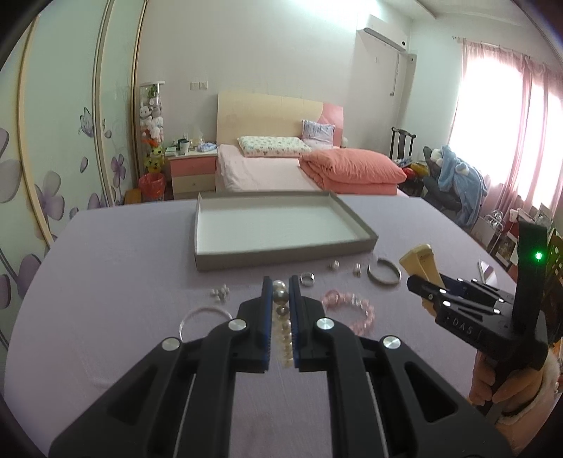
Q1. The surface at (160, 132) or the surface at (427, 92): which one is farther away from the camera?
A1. the surface at (427, 92)

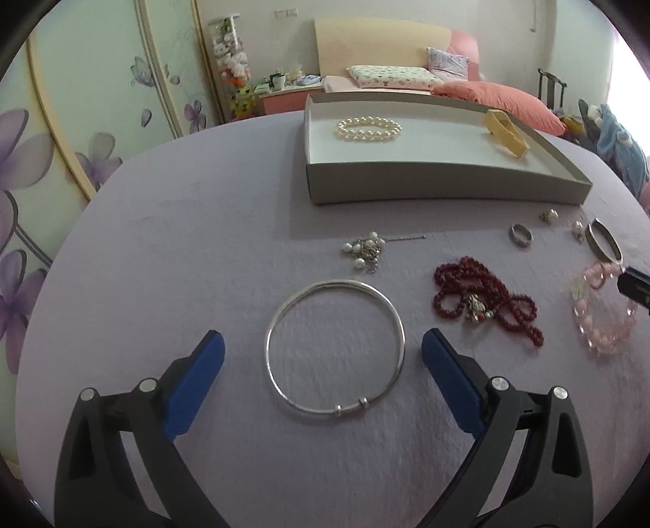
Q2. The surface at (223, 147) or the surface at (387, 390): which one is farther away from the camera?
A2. the surface at (223, 147)

